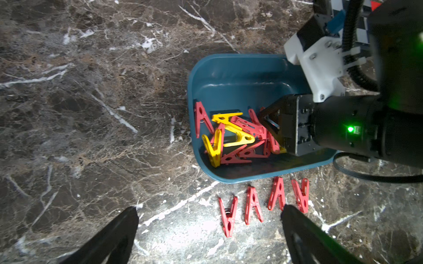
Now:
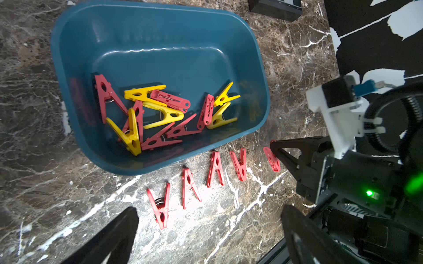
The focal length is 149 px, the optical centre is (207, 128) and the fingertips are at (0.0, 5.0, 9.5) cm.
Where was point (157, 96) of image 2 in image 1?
[236, 121]
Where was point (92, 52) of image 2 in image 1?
[195, 85]
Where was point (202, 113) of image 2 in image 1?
[268, 141]
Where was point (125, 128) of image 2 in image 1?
[211, 143]
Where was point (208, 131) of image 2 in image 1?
[274, 157]
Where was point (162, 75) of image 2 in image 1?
[241, 104]
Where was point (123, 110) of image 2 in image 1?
[211, 129]
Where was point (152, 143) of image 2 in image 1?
[228, 159]
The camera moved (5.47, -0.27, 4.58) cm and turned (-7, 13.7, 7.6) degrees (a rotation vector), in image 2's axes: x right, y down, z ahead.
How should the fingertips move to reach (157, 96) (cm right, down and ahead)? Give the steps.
Same point in image 1: (236, 121)
Lens distortion: small
With the camera's turn undone = (236, 121) rotated by (7, -13.7, -7.6) degrees = (198, 101)
Parallax in x = 198 - 157 = 41 px
Pixels from centre = 198 - 207 = -9 px
Depth = (focal length * move right - pixels from centre * move ahead) / parallax = (149 * 5.47 - (-9) * 4.58) / 41 = (815.03 - (-41.22)) / 41 = 856.25 / 41 = 20.9 cm
Right of the camera ~ -7.0 cm
Down from the camera ~ -4.1 cm
From the fingertips = (right, down, depth) - fingertips = (-7.0, -4.1, 20.9) - (0.0, 5.0, 9.5) = (-7.0, -9.1, 11.4) cm
Would the fingertips close on that exact spot? no
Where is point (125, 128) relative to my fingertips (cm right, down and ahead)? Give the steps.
Same point in image 1: (211, 143)
Lens distortion: small
With the camera's turn undone = (211, 143) rotated by (7, -13.7, -7.6) degrees = (176, 127)
Parallax in x = 176 - 125 = 51 px
Pixels from centre = 176 - 207 = -31 px
Depth = (focal length * move right - pixels from centre * move ahead) / parallax = (149 * 5.47 - (-31) * 4.58) / 51 = (815.03 - (-141.98)) / 51 = 957.01 / 51 = 18.8 cm
Right of the camera ~ -10.5 cm
Down from the camera ~ 0.0 cm
From the fingertips = (right, down, depth) - fingertips = (-10.5, 0.0, 18.8) - (0.0, 5.0, 9.5) = (-10.5, -5.0, 9.3) cm
Would the fingertips close on that exact spot? no
